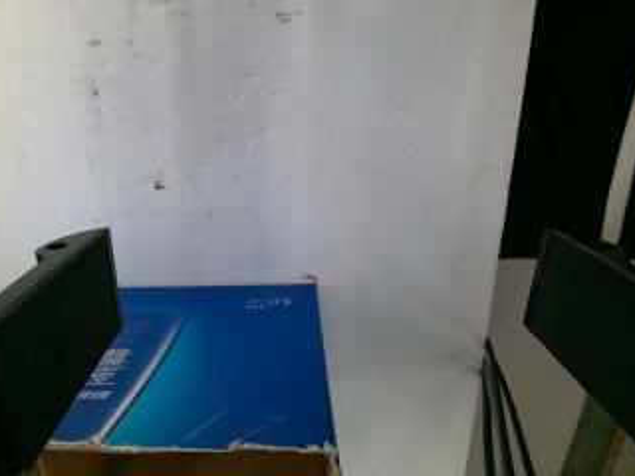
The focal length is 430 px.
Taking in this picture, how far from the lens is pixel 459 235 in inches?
13.14

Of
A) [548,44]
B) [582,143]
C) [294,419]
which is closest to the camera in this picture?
[294,419]

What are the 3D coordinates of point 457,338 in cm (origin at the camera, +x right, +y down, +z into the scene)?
(11.4, 8.3, 36.4)

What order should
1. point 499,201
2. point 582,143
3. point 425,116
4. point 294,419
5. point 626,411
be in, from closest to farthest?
point 626,411, point 294,419, point 425,116, point 499,201, point 582,143

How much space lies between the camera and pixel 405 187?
319 mm

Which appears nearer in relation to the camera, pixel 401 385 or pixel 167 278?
pixel 167 278

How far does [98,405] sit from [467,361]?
0.289m

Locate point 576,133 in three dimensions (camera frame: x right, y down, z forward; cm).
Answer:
(21.6, -8.7, 37.6)

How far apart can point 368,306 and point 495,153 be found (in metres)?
0.147

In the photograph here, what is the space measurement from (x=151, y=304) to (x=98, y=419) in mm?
114

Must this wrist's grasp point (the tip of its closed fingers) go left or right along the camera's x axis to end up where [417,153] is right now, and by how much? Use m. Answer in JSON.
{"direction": "right", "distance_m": 0.070}

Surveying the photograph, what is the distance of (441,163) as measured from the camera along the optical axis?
1.034 feet

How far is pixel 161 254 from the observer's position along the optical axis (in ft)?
1.053

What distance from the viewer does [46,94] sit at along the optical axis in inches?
10.95

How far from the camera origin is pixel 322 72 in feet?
0.950

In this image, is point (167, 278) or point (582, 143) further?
point (582, 143)

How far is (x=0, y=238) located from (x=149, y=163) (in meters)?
0.133

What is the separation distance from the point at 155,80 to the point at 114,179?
7.7 cm

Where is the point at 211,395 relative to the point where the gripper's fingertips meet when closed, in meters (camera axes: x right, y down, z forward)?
(-0.054, 0.072, 0.100)

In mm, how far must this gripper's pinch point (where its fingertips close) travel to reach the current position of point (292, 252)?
216

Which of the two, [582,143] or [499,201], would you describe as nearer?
[499,201]

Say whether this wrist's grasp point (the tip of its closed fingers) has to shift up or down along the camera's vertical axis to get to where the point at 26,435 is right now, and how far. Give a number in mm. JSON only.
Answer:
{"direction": "down", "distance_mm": 24}

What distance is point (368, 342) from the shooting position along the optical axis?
35.9 cm

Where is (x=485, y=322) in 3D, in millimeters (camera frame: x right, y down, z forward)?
(135, 69, 361)

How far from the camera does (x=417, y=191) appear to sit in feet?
1.051

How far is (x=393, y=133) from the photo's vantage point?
30.6cm
